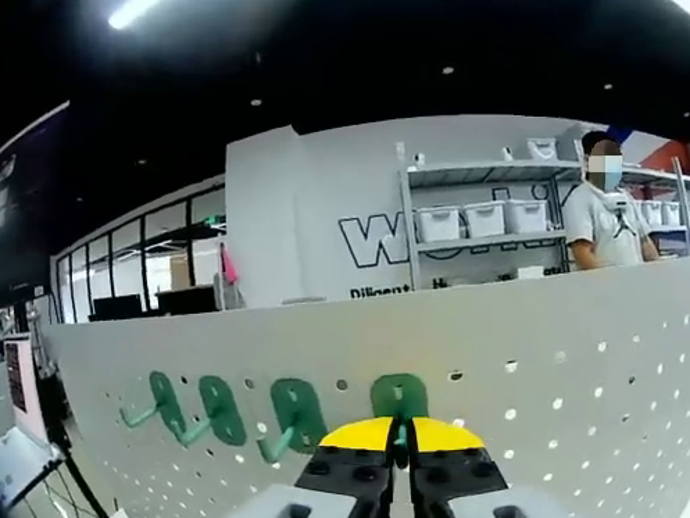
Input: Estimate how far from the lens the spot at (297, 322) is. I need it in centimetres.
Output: 12.9
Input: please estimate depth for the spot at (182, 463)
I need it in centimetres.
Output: 15.4
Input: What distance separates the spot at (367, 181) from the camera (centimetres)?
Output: 269.3
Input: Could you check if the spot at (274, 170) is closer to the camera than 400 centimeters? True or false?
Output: true
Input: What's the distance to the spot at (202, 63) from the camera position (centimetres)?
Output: 172.9
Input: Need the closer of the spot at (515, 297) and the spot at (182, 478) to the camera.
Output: spot at (515, 297)
